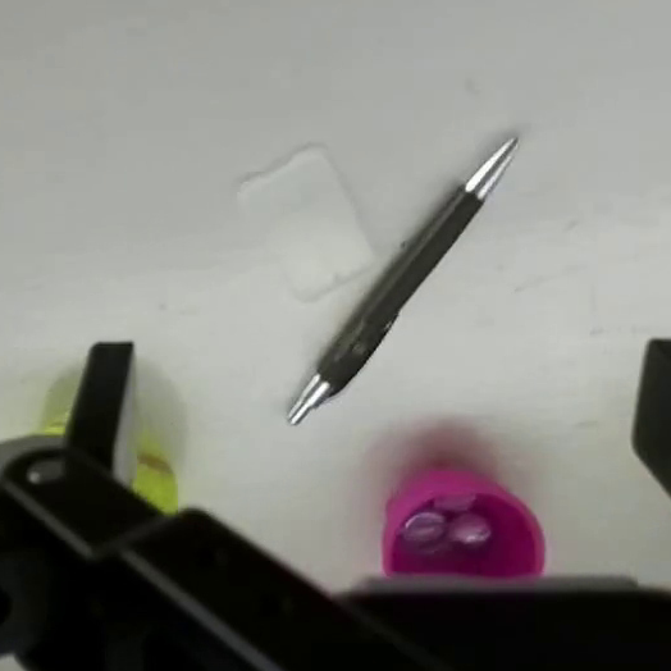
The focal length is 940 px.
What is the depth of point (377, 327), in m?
0.352
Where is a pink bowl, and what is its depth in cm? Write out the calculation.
Location: (507, 558)
Edge pixels: (385, 520), (540, 526)
Size in pixels = sqrt((540 - 385)**2 + (526 - 520)**2) = 155 px
True size ~ 5.5 cm
Distance from the camera = focal length * true size / size in pixels = 940 * 5.5 / 155 = 33.4 cm
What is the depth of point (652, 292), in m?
0.353
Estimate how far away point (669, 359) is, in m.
0.148
